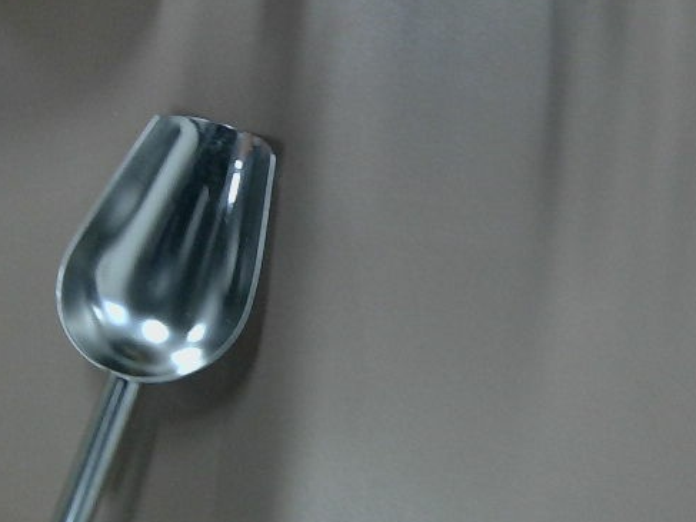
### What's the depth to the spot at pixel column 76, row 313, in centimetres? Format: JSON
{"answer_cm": 33}

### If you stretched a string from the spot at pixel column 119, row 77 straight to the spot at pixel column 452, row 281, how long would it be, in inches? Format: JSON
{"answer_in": 9}

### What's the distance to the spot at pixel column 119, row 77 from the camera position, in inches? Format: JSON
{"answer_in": 15}

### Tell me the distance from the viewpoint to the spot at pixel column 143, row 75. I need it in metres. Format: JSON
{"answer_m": 0.39}

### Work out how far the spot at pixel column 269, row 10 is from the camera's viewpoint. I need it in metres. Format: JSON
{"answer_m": 0.39}

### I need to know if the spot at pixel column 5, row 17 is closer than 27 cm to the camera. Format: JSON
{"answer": false}

